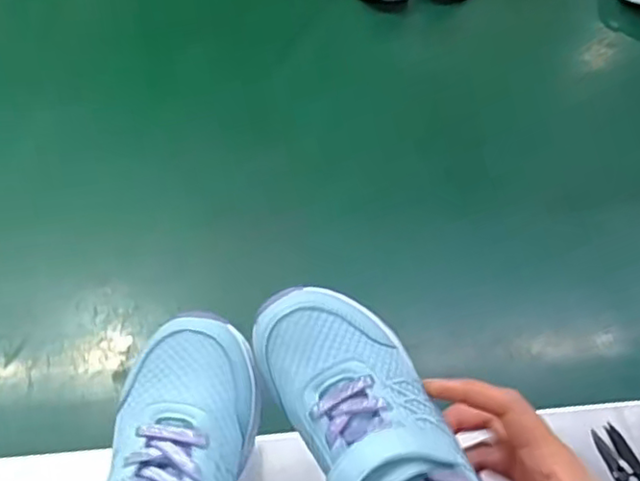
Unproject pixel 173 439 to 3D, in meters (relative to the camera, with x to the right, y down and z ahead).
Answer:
(-0.071, 0.096, 0.298)

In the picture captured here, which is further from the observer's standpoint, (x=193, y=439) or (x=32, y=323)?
(x=32, y=323)

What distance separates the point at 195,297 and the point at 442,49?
1.579ft

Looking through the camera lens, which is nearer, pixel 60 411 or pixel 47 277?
pixel 60 411

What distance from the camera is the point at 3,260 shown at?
54.3 centimetres

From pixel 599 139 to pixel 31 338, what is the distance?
2.134 feet

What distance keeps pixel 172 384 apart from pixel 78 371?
0.20 m

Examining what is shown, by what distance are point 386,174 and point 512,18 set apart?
32.1cm

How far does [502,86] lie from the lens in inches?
30.34

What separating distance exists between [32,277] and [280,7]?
491mm

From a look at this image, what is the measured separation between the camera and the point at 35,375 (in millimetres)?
473

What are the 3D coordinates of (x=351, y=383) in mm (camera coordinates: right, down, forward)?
(16, 74, 321)

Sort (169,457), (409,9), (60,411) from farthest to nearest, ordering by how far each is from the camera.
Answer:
(409,9) → (60,411) → (169,457)

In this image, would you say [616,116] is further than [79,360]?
Yes

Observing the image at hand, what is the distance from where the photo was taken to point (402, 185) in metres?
0.70

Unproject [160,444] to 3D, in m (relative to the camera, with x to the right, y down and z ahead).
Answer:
(-0.077, 0.098, 0.298)

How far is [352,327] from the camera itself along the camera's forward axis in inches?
13.22

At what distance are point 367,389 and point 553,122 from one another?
0.56m

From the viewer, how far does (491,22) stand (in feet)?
2.73

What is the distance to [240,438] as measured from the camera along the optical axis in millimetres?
318

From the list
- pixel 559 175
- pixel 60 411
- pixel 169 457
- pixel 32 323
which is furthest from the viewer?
pixel 559 175

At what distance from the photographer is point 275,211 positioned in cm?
64.7

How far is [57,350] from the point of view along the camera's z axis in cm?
48.8
